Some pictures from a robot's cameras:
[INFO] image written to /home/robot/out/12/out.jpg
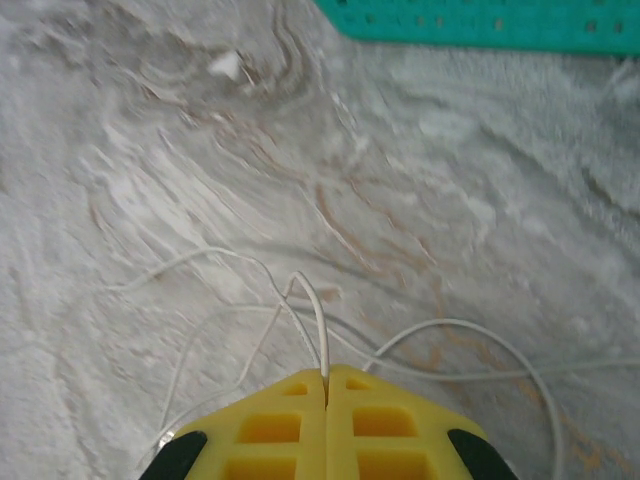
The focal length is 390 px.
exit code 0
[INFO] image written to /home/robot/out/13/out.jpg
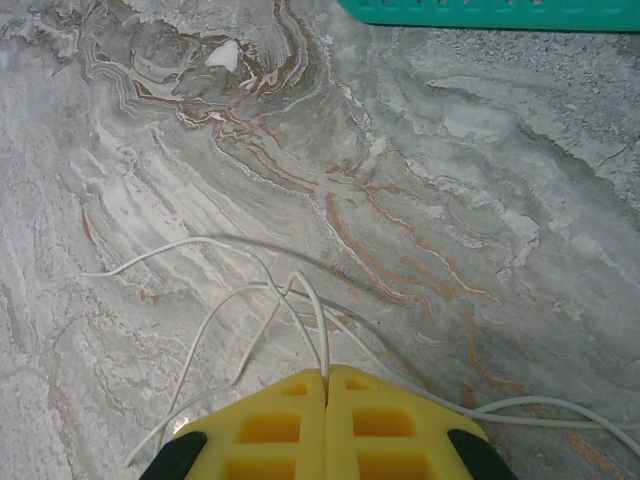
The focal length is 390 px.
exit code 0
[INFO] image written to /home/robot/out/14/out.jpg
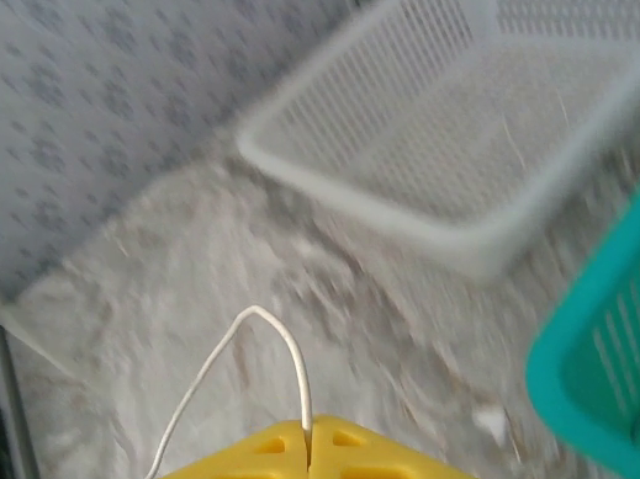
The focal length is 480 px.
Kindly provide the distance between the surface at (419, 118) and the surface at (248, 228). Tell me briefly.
About 21 centimeters, straight-line.
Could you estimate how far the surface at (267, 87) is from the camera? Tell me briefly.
77 centimeters.
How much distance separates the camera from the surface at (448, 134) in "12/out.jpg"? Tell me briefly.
Its depth is about 17 centimeters.
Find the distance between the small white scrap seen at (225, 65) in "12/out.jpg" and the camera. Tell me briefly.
Approximately 22 centimeters.
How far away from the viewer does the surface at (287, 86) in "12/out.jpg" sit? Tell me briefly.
The camera is 20 centimeters from the surface at (287, 86) in "12/out.jpg".
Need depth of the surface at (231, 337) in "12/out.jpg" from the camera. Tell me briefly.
Close to 16 centimeters.
